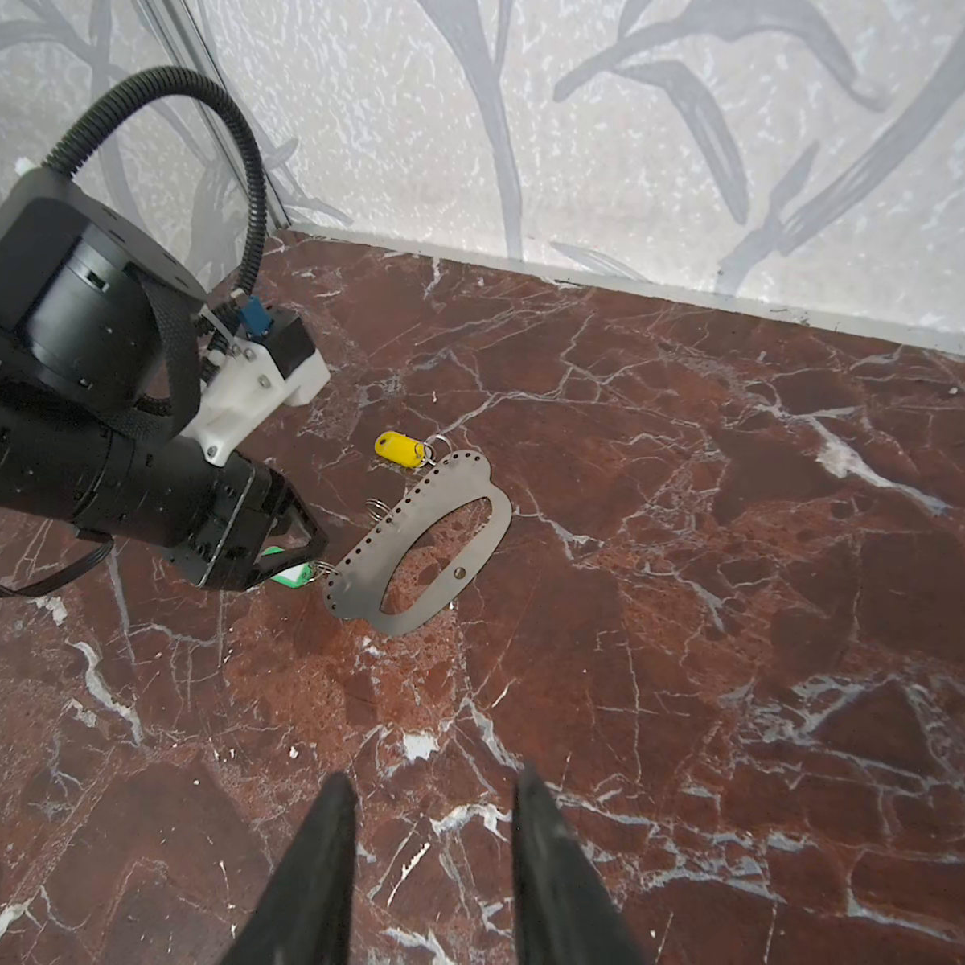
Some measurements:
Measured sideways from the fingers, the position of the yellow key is 16 mm left.
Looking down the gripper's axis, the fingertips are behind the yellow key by 336 mm.
